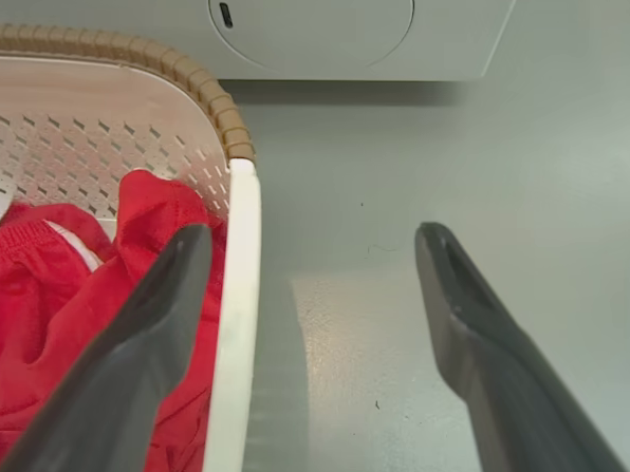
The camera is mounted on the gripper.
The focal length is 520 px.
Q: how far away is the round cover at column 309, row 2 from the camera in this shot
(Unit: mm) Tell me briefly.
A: The distance from the camera to the round cover at column 309, row 2 is 261mm.
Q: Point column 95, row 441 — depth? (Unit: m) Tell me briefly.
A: The range from the camera to point column 95, row 441 is 0.067m.
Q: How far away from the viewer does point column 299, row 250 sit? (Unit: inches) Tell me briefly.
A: From where the picture was taken, point column 299, row 250 is about 12.8in away.
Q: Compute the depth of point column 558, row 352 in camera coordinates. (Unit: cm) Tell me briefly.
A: Looking through the camera, point column 558, row 352 is about 29.5cm away.
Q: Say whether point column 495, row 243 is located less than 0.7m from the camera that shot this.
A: yep
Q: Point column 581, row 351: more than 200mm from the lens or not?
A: yep
